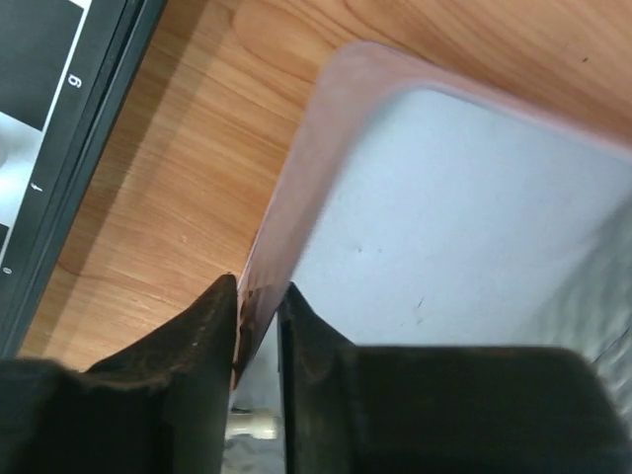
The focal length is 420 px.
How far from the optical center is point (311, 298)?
6.89 inches

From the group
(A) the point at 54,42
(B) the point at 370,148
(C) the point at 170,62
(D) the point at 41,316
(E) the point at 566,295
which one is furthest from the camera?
(E) the point at 566,295

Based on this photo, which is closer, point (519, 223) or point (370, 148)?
point (370, 148)

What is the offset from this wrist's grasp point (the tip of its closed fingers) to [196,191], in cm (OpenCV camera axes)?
(-2.1, -3.3, -0.1)

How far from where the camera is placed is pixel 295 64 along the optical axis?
0.129 m

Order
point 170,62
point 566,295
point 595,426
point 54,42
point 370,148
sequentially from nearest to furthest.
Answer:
1. point 595,426
2. point 54,42
3. point 170,62
4. point 370,148
5. point 566,295

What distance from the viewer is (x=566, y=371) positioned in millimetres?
35

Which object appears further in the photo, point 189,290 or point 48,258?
point 189,290

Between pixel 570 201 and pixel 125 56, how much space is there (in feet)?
0.529

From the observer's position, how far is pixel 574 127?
15.2cm

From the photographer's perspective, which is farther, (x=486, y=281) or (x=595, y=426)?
(x=486, y=281)

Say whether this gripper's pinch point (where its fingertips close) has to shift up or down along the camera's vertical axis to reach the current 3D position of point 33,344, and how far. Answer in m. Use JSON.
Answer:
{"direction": "down", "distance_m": 0.030}

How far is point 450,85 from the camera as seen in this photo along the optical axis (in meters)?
0.134

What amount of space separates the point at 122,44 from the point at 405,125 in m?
0.089

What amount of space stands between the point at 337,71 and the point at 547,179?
0.295 ft

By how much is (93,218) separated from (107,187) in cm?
1.5

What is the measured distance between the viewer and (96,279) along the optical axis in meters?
0.161

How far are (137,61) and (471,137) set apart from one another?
0.108 m

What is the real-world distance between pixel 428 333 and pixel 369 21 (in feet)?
0.431

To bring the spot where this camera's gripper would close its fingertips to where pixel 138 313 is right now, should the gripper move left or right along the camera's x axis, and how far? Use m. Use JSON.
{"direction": "left", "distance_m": 0.053}

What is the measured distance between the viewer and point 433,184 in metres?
0.156

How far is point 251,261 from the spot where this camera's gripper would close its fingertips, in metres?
0.013

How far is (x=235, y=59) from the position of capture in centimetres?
12.6

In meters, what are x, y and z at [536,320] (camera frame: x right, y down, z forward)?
(0.098, 0.037, 0.199)

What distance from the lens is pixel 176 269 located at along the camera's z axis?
0.163 m

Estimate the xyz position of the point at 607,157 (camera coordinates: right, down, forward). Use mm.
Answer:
(103, -28, 161)

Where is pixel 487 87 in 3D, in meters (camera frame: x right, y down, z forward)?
(0.054, -0.047, 0.140)
